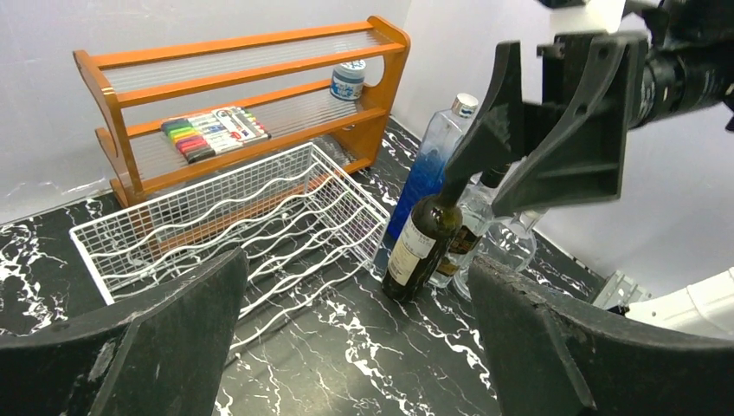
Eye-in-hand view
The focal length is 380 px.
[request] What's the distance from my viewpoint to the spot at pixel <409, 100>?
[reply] About 1044 mm from the camera.
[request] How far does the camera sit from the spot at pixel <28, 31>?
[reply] Roughly 489 mm from the viewpoint.
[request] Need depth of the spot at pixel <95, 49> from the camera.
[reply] 550 mm from the camera.
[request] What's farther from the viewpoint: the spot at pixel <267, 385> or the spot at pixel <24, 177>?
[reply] It's the spot at pixel <24, 177>.
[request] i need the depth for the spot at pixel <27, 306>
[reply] About 513 mm from the camera.
